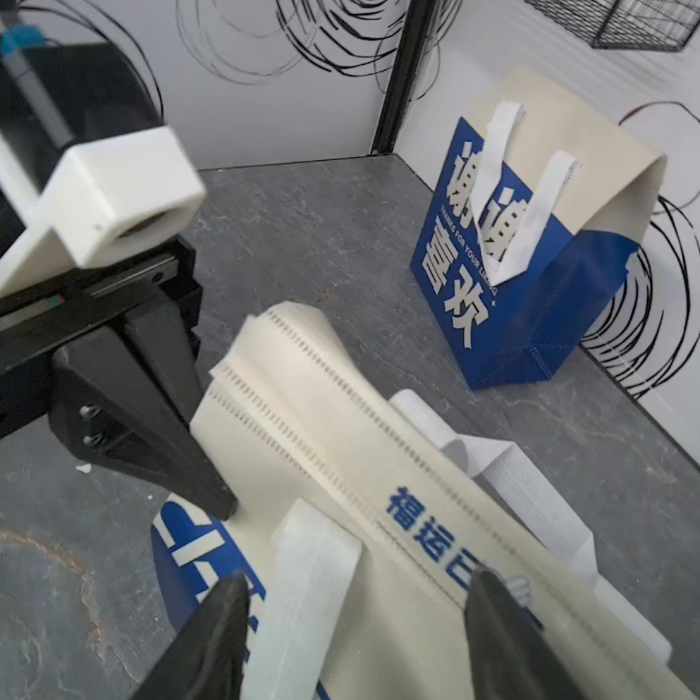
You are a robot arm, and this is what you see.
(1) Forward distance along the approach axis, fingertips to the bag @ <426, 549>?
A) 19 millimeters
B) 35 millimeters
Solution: B)
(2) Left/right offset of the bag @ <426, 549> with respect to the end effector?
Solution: right 19 millimeters
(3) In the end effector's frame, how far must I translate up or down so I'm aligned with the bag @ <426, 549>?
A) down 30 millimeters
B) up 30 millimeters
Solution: A)
